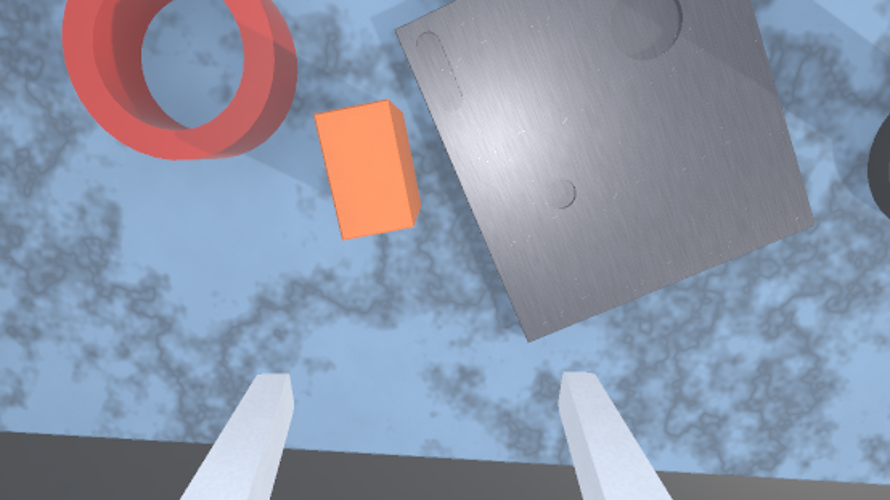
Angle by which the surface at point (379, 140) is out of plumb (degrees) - 90 degrees
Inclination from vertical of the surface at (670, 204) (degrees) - 90 degrees
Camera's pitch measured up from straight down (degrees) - 10 degrees
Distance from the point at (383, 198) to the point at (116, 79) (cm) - 17 cm
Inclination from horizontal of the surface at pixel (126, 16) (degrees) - 90 degrees
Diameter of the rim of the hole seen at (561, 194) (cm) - 2 cm
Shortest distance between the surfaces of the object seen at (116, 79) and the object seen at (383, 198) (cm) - 4 cm
